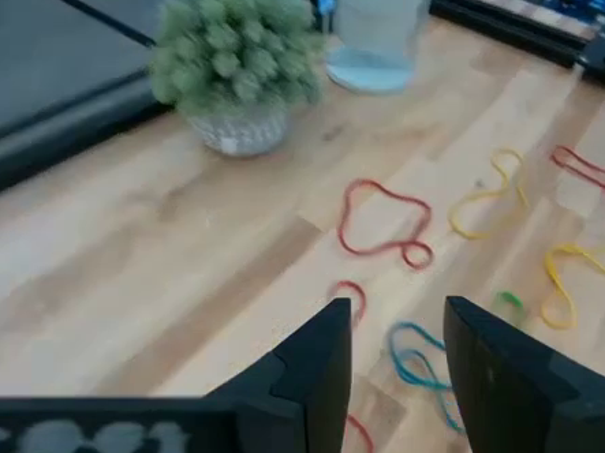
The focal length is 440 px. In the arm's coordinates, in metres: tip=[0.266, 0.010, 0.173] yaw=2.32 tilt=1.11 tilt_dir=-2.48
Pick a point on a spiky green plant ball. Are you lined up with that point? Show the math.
Spiky green plant ball: pixel (239, 44)
Going straight down, the gripper lands: below the picture
Error right in the picture ≈ -0.092 m
Error up in the picture ≈ 0.278 m
Picture right, in the arm's axes = (cos(yaw), sin(yaw)) = (cos(2.32), sin(2.32)) = (-0.681, 0.732)
Picture up, in the arm's axes = (-sin(yaw), cos(yaw)) = (-0.732, -0.681)
Move = error right × picture right + error up × picture up = -0.092 × (-0.681, 0.732) + 0.278 × (-0.732, -0.681) = (-0.141, -0.257) m
Target = tip + move = (0.266, 0.010) + (-0.141, -0.257) = (0.125, -0.247) m
Distance to move = √((-0.141)² + (-0.257)²) = 0.293 m
Lined up (within 0.02 m)? 0.293 ≥ 0.02, so no
